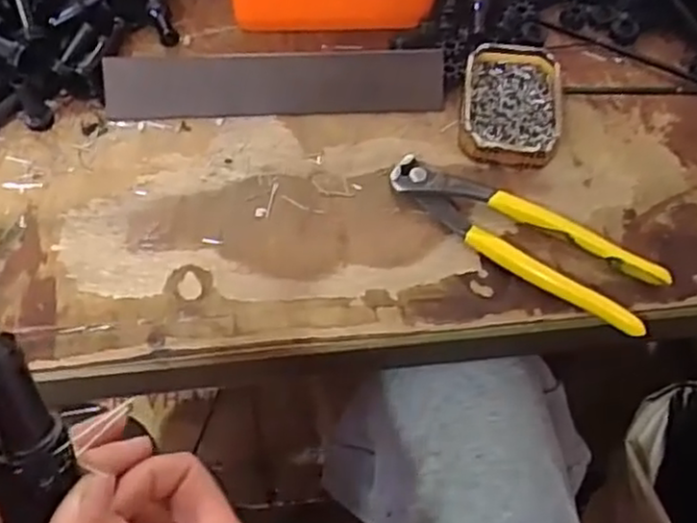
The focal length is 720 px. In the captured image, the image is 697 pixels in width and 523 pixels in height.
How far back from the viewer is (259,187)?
445 millimetres

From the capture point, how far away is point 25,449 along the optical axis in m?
0.23

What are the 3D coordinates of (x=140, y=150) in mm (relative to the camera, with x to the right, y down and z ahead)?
(-131, -70, 456)

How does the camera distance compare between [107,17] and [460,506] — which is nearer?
[460,506]

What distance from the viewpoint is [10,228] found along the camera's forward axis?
0.42 metres

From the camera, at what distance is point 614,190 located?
1.466 ft

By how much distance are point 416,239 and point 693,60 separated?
0.789ft

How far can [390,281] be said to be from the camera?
1.354 ft

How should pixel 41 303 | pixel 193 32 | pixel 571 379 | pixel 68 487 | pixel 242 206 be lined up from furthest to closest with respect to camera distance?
pixel 571 379 → pixel 193 32 → pixel 242 206 → pixel 41 303 → pixel 68 487

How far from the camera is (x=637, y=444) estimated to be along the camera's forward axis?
27.36 inches

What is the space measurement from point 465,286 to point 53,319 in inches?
9.01

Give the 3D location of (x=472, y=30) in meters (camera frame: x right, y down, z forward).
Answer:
(0.082, -0.154, 0.482)

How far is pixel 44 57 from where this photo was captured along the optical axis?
46.4 centimetres

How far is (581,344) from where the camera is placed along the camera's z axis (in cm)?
109.6

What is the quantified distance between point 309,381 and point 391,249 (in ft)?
2.20

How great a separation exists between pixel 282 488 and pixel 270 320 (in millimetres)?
718

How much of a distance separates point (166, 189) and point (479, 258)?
0.631 ft

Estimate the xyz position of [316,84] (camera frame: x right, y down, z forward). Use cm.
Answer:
(-2.0, -11.4, 46.6)

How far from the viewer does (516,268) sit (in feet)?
1.34

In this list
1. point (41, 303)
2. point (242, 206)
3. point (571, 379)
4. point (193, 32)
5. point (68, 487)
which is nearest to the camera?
point (68, 487)

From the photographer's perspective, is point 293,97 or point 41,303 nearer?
point 41,303

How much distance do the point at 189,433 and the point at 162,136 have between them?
70.4cm

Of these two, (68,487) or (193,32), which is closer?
(68,487)
